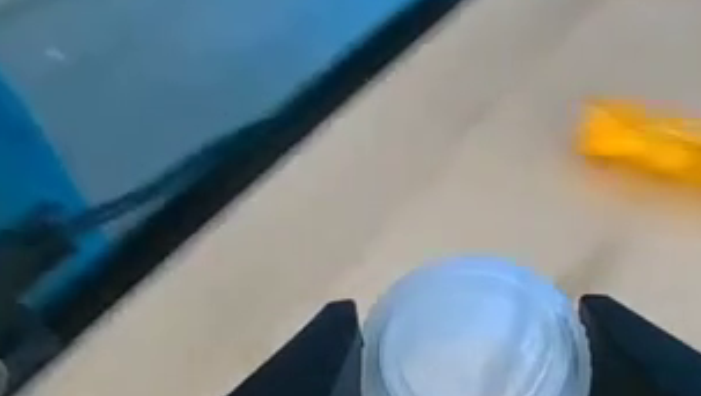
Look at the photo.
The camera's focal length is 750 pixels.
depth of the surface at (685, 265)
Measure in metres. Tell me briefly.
About 0.250 m from the camera.
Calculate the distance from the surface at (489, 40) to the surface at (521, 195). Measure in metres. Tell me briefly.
They're about 0.092 m apart.
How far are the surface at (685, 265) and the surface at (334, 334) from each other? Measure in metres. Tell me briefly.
Best guess: 0.197 m.
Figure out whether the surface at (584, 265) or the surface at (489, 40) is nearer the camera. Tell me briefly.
The surface at (584, 265), I think.
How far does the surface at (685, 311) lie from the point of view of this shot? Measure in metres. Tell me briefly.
The depth is 0.239 m.
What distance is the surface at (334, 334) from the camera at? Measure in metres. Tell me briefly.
Its depth is about 0.092 m.
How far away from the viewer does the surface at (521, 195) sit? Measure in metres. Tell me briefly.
The surface at (521, 195) sits about 0.275 m away.
